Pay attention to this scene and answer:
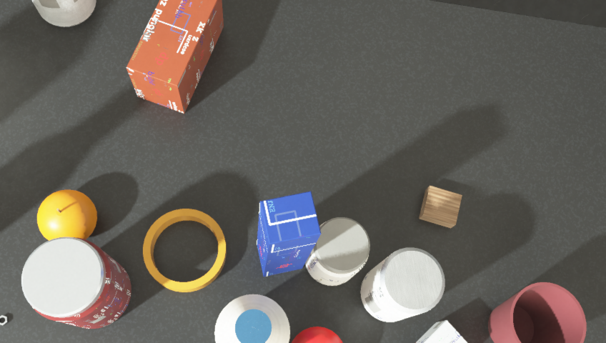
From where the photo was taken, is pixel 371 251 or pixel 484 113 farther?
pixel 484 113

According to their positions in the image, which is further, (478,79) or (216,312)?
(478,79)

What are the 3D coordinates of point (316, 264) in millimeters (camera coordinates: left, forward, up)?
(-15, 675, -98)

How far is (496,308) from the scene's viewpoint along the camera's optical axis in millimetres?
741

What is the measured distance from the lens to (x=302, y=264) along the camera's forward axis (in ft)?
2.358

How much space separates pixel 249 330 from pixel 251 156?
0.306 metres

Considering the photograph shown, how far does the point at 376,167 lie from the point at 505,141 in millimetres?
174

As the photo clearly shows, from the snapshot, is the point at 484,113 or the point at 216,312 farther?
the point at 484,113

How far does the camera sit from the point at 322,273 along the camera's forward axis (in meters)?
0.683

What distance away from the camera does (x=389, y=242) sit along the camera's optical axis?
30.24 inches

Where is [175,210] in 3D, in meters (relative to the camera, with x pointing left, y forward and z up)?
(0.146, 0.734, -0.045)

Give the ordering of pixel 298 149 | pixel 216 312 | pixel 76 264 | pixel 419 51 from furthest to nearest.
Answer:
1. pixel 419 51
2. pixel 298 149
3. pixel 216 312
4. pixel 76 264

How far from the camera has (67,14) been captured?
78.7 centimetres

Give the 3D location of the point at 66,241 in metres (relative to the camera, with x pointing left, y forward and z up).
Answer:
(0.222, 0.600, -0.065)

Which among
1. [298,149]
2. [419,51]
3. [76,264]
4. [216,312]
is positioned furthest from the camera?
[419,51]

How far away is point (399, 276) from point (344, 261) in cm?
5.9

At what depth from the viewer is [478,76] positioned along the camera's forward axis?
0.844m

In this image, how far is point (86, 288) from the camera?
0.589 m

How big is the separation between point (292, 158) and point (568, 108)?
372 millimetres

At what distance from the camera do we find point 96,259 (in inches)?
23.53

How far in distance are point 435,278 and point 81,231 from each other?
1.250 ft

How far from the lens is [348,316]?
73.8 cm

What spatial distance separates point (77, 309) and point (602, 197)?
0.632 m
